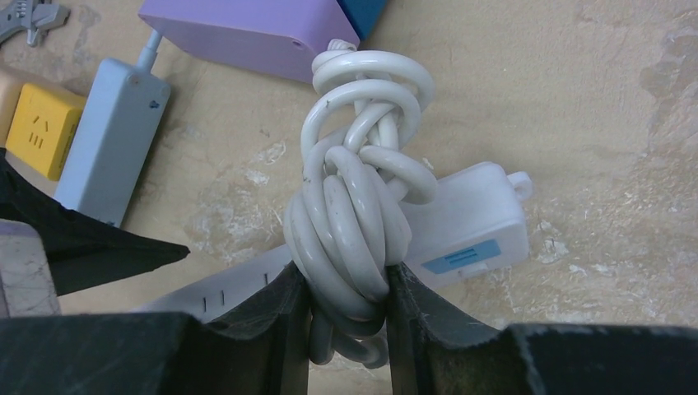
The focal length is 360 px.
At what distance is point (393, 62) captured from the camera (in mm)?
129

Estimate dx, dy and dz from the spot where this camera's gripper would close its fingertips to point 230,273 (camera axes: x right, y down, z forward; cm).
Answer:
(-6.4, 1.2, 4.1)

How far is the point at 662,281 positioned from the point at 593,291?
3.2cm

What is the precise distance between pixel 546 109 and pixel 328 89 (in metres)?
0.138

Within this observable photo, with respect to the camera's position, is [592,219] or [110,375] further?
[592,219]

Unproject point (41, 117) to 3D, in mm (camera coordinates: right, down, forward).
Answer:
(-234, -63, 263)

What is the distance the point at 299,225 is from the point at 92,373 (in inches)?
3.54

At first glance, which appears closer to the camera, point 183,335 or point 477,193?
point 183,335

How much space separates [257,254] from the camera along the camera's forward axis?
27.1 centimetres

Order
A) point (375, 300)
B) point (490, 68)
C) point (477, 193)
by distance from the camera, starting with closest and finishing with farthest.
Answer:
point (375, 300) → point (477, 193) → point (490, 68)

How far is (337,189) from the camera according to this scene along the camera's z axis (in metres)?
0.119

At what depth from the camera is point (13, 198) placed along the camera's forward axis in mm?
114

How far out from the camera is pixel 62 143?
26.2 centimetres

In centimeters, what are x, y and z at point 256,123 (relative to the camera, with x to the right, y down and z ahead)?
(-7.6, -6.0, 27.2)

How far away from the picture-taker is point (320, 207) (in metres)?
0.120

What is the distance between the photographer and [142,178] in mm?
311

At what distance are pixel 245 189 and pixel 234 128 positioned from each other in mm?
49

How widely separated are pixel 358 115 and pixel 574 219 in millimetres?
145

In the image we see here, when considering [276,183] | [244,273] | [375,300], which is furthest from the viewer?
[276,183]

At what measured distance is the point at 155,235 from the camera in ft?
1.004

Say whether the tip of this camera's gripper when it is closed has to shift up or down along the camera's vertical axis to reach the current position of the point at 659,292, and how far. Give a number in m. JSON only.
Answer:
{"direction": "down", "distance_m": 0.022}

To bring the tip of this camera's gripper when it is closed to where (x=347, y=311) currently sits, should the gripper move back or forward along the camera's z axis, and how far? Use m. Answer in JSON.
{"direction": "back", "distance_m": 0.031}

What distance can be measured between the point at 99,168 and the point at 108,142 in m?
0.021

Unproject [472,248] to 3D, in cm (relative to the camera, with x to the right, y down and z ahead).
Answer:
(5.2, 2.0, 15.8)

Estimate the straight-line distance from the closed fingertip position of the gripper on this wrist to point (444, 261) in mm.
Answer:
45

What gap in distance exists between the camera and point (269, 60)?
0.735 ft

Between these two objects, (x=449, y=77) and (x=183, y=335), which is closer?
(x=183, y=335)
